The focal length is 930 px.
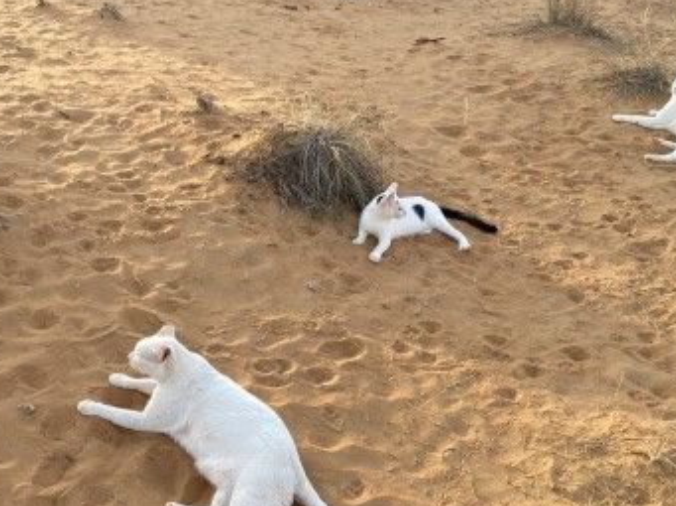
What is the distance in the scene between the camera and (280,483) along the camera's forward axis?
3456 mm

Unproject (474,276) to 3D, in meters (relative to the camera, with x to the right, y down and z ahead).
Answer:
(0.78, 0.14, 5.47)

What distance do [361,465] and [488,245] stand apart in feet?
7.33

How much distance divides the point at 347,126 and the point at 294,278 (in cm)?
154

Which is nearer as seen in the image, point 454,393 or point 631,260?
point 454,393

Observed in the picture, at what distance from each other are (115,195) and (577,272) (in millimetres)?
2752

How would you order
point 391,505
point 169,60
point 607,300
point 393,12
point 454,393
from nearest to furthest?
point 391,505, point 454,393, point 607,300, point 169,60, point 393,12

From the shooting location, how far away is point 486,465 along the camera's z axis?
4056 mm

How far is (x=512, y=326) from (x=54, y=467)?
8.40ft

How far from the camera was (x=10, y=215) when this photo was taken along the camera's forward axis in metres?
4.96

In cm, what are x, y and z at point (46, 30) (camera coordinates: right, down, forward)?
(-242, -185, 760)

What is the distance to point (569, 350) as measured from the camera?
4931 millimetres

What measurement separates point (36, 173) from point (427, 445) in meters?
2.86

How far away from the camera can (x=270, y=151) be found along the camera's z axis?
577 centimetres

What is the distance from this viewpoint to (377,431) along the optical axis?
4.16 metres

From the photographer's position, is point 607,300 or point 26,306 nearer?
point 26,306

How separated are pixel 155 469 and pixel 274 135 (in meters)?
2.74

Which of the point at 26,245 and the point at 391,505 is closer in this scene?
the point at 391,505

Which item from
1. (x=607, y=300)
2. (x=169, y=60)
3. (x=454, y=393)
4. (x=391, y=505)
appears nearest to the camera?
(x=391, y=505)

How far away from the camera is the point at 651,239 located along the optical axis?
6055 mm

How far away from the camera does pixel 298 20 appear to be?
902cm

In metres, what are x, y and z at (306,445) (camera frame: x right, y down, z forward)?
(-0.14, 0.83, 3.99)

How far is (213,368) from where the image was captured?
403 cm
